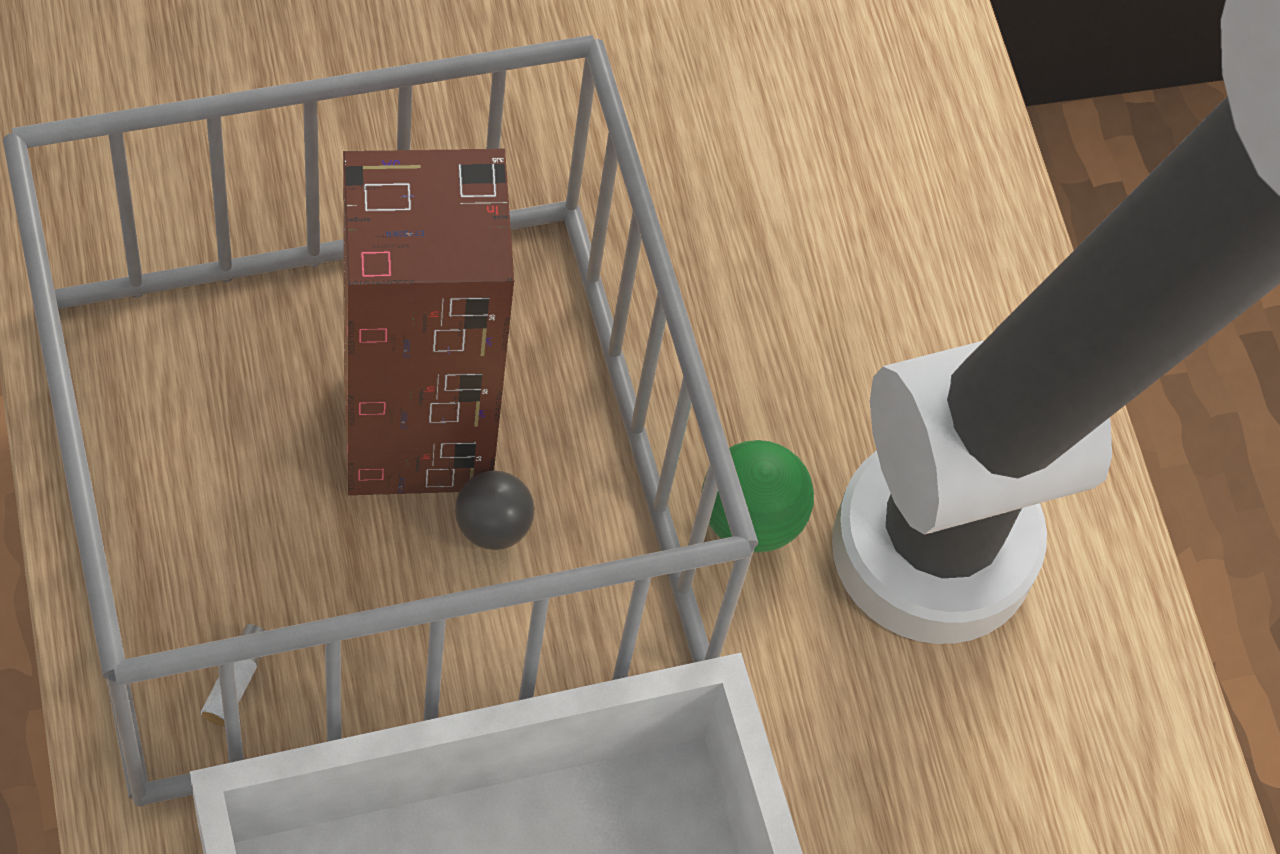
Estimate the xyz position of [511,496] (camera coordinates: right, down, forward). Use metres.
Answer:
(-0.064, 0.034, 1.322)

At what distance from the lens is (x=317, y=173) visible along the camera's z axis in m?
1.339

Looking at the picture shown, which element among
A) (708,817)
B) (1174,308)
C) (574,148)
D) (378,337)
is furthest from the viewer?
(574,148)

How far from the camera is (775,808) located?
4.007 ft

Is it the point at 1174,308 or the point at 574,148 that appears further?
the point at 574,148

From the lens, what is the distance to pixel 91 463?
135.1 centimetres

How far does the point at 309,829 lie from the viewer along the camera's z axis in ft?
4.168

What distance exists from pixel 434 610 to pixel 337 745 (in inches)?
3.96

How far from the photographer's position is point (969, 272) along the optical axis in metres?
1.454

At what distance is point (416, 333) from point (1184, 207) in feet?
1.339

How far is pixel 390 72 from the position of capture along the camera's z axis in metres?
1.282

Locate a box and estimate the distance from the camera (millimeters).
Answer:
(424, 316), 1201 millimeters

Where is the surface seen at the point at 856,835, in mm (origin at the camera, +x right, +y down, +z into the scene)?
(105, 198, 1299)

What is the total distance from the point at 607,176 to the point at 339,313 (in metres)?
0.175

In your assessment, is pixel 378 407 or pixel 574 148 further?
pixel 574 148

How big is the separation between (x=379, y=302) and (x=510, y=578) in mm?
211

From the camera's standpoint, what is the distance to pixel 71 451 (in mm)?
1174

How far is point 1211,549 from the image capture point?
2.388 metres
